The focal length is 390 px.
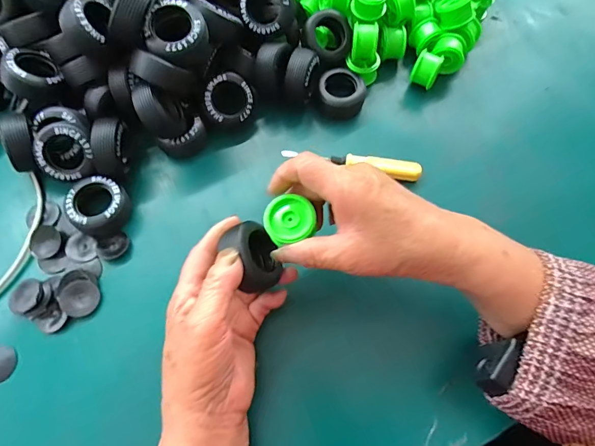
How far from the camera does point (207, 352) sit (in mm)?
219

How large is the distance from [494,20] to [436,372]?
15.20 inches

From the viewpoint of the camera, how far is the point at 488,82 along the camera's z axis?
1.315 feet

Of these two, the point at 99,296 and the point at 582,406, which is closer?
the point at 582,406

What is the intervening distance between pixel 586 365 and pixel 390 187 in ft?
0.488

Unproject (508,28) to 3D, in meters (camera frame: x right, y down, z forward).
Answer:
(0.234, -0.216, 0.431)

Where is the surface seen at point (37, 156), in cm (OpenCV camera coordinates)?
(-21.5, -5.5, 32.2)

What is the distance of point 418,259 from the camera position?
8.96 inches

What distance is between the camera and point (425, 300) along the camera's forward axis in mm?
327

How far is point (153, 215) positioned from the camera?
34.6 cm

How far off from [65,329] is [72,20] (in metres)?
0.238

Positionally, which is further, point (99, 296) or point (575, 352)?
point (99, 296)

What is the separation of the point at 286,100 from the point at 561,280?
0.871ft

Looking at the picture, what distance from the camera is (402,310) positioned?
1.108 feet

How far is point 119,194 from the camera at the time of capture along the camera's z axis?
1.079 feet

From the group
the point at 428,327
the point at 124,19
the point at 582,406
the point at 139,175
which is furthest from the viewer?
the point at 139,175

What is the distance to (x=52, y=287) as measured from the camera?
12.28 inches

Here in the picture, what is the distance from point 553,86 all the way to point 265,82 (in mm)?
290

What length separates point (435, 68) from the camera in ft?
1.216

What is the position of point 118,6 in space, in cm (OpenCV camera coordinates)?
(-13.2, -16.0, 28.6)

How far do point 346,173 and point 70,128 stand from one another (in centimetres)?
23.8

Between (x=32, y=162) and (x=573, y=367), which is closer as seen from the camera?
(x=573, y=367)

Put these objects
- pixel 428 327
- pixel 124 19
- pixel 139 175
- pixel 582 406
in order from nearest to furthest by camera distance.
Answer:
pixel 582 406 → pixel 124 19 → pixel 428 327 → pixel 139 175
